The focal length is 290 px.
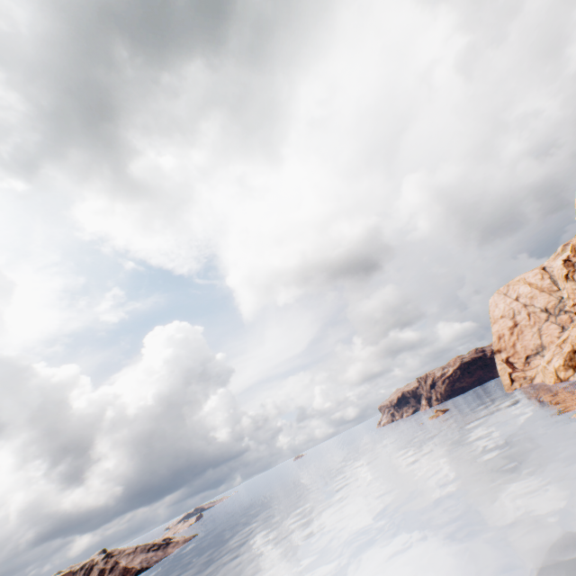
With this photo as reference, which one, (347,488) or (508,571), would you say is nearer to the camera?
(508,571)

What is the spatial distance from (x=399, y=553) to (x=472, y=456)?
2441 centimetres

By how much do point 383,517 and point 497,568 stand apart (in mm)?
21410

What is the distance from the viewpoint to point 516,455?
36750 millimetres

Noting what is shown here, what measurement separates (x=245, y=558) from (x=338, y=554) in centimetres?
2736

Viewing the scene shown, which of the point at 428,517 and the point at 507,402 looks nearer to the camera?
the point at 428,517

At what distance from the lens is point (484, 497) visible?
30.3 meters

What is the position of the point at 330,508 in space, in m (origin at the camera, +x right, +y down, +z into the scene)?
(8.17, 42.24, 55.06)

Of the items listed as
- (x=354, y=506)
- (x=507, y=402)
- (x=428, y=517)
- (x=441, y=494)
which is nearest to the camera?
(x=428, y=517)

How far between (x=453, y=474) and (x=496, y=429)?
18182 mm

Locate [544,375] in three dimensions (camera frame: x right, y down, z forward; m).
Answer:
(62.07, 21.27, 69.81)

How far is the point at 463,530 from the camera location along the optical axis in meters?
26.3

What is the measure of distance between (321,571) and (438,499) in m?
16.1

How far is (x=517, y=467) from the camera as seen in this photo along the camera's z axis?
33281 mm

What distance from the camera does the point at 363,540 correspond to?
3459 centimetres

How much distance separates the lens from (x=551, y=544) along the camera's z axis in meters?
19.6

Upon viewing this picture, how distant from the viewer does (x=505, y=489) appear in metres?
29.8

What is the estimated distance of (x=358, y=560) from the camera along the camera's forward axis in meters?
30.4

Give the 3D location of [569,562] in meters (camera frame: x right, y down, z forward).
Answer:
(17.03, 16.65, 17.44)

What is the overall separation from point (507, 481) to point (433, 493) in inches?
402

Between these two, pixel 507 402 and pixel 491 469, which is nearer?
pixel 491 469

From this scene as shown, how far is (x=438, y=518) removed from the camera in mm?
30641

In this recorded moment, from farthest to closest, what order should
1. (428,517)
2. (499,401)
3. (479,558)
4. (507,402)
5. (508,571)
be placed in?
(499,401) → (507,402) → (428,517) → (479,558) → (508,571)
